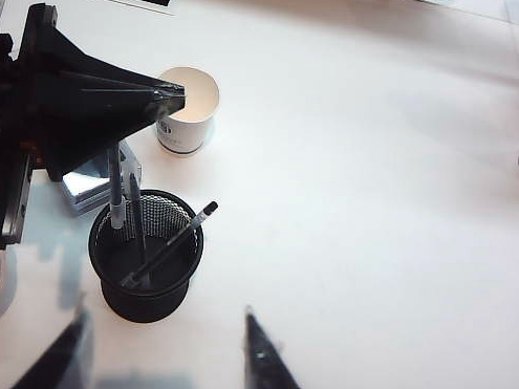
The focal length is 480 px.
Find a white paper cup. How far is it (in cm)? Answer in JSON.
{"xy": [185, 129], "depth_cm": 48.1}
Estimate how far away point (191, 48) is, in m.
0.641
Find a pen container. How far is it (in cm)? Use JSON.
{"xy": [152, 302], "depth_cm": 39.4}
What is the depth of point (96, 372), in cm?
41.0
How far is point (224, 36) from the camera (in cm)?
66.3
